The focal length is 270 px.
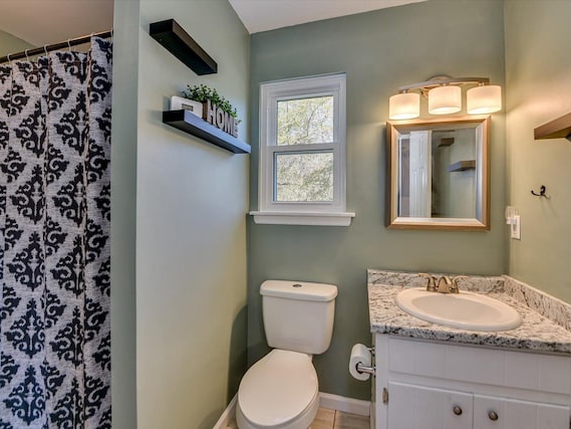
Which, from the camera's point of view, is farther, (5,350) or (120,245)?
(5,350)

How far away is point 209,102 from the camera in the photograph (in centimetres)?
124

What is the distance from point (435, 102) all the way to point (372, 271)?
1.02m

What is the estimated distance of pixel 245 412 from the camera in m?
1.14

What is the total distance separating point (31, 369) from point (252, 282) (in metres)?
1.18

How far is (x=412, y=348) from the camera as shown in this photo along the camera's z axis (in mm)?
1056

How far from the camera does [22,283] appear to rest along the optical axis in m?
1.12

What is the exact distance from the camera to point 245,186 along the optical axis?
1845 mm

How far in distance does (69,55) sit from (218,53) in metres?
0.71

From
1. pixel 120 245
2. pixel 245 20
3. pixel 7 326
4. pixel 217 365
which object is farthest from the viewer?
pixel 245 20

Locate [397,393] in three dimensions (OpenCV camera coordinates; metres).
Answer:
(0.44, 0.70, 1.07)

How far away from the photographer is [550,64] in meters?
1.17

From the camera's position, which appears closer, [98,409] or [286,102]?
[98,409]

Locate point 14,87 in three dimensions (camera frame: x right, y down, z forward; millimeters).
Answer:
(-1212, -564, 1137)

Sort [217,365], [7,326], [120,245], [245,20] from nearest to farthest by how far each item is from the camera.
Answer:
[120,245], [7,326], [217,365], [245,20]

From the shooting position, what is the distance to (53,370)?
1.06 m

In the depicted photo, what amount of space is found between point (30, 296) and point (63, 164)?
601mm

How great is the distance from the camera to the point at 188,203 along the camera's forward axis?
1226 mm

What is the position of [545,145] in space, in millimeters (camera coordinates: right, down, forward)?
(1132, -302, 1210)

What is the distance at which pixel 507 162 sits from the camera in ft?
5.00

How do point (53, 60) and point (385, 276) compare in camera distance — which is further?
point (385, 276)

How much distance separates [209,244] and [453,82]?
161 centimetres

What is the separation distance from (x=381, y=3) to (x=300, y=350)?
7.14ft
